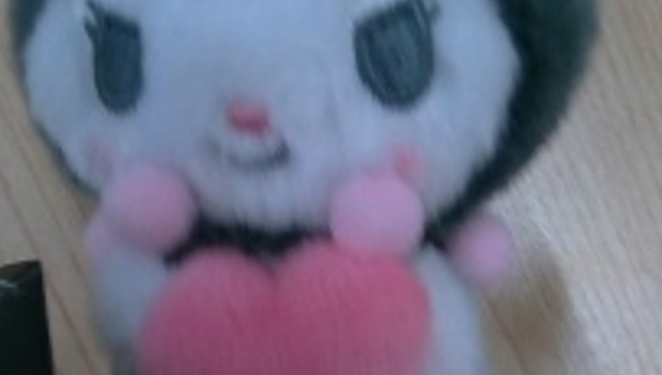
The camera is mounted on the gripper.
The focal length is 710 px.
depth from camera for the spot at pixel [125, 317]
Options: 12.2 centimeters | 6.6 centimeters
6.6 centimeters
In this image, which is closer: the spot at pixel [435, 57] or the spot at pixel [631, 119]?
Options: the spot at pixel [631, 119] | the spot at pixel [435, 57]
the spot at pixel [435, 57]
Report the depth value at the spot at pixel [216, 92].
Options: 14.2 centimeters | 7.9 centimeters | 2.5 centimeters | 4.4 centimeters
7.9 centimeters
How far would I have to move to get from the spot at pixel [125, 317] to the spot at pixel [272, 272] in a straight line?
1.5 centimeters
Estimate how far from the lens the spot at pixel [262, 291] is.
Options: 3.8 centimeters | 14.4 centimeters | 7.4 centimeters
7.4 centimeters
does the spot at pixel [445, 295] exceed 3 centimeters in distance from the camera
Options: Yes | No
Yes
How far from the camera would you say the spot at pixel [272, 272] is?
Options: 3.3 centimeters | 6.8 centimeters
6.8 centimeters
